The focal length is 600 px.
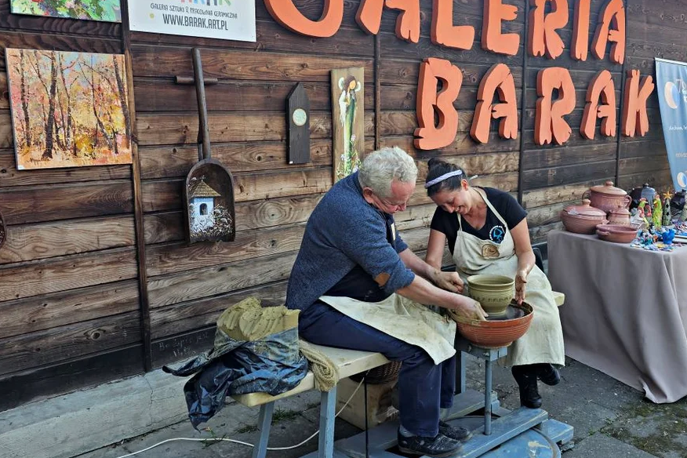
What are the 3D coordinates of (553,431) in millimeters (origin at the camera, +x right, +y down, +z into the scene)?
(1115, 1078, 3222)

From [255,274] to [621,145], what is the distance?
503cm

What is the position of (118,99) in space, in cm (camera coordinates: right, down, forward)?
(-123, -71, 326)

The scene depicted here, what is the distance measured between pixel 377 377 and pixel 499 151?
302 centimetres

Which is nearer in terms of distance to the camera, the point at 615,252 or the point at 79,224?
the point at 79,224

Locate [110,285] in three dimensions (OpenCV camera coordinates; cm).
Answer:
(-132, 32, 338)

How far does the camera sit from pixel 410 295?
2.75 metres

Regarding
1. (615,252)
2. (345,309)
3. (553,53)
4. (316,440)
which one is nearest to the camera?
(345,309)

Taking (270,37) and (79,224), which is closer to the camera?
(79,224)

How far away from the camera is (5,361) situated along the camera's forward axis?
3061 mm

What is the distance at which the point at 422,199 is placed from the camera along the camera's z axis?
5002 millimetres

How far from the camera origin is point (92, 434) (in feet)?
10.6

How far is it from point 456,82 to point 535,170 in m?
1.50

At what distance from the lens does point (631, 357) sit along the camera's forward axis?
4.09 m

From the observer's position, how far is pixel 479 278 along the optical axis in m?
2.99

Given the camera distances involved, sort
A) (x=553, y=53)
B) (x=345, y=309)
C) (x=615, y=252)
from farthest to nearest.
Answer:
(x=553, y=53), (x=615, y=252), (x=345, y=309)

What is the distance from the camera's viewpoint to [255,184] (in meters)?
3.90

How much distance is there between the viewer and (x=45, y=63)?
9.82ft

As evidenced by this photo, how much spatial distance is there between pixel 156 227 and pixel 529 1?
4104 mm

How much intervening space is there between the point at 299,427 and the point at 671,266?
259 cm

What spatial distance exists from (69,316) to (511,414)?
2.44 meters

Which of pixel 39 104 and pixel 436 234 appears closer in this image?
pixel 39 104

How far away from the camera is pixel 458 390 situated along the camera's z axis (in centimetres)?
362
